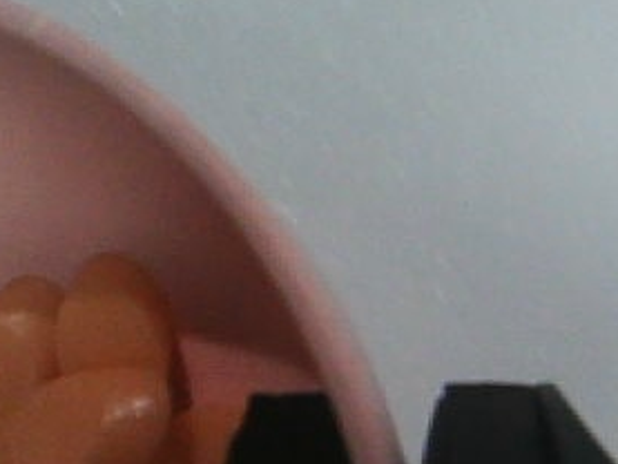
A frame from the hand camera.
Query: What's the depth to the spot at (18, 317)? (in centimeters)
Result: 16cm.
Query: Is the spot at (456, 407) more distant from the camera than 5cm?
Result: Yes.
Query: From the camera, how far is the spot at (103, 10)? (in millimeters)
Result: 208mm.
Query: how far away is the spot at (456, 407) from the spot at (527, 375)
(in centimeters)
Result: 8cm.
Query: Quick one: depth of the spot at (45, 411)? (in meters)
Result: 0.15m.
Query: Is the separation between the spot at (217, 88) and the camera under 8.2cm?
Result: No.
